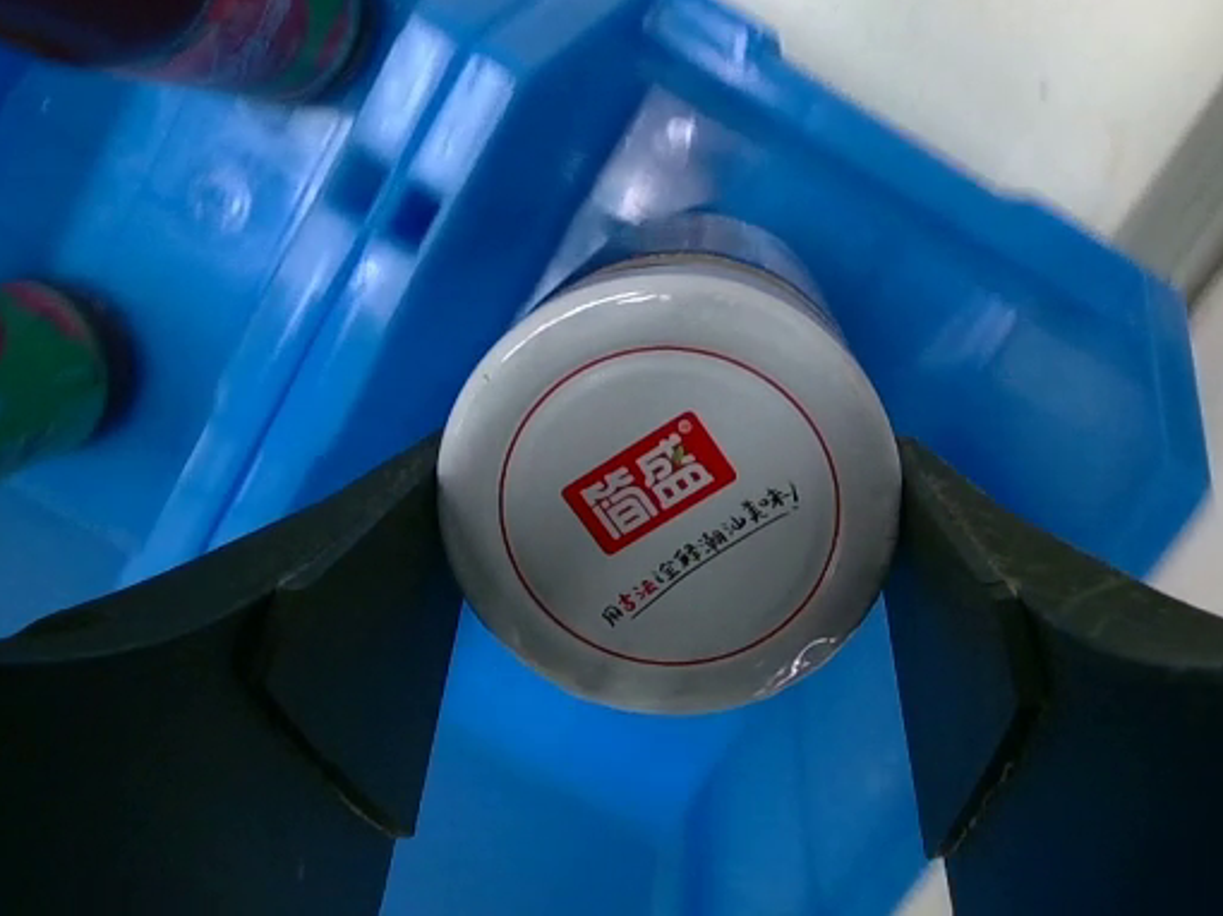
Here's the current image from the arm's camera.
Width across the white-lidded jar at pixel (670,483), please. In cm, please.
6.0 cm

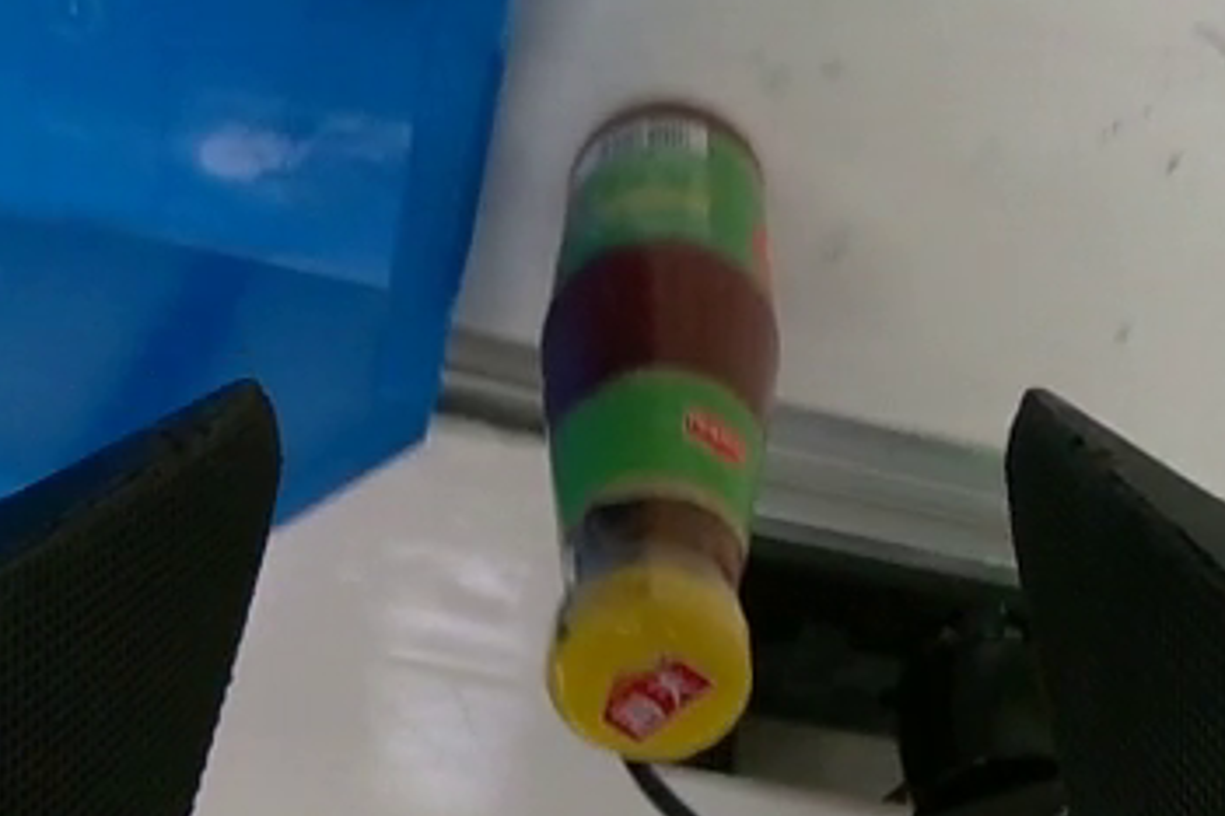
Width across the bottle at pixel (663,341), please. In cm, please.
4.1 cm

